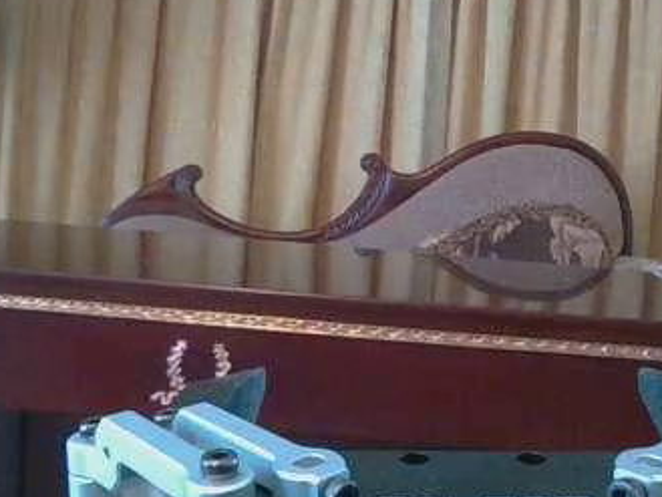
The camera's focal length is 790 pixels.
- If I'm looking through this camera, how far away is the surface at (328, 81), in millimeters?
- about 2940 millimeters
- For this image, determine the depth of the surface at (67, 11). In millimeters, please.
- about 3005 millimeters
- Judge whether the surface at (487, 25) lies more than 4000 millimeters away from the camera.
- nope
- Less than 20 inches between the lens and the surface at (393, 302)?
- nope
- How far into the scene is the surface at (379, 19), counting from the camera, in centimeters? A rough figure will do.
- about 288 centimeters
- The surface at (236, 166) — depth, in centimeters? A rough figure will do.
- about 297 centimeters
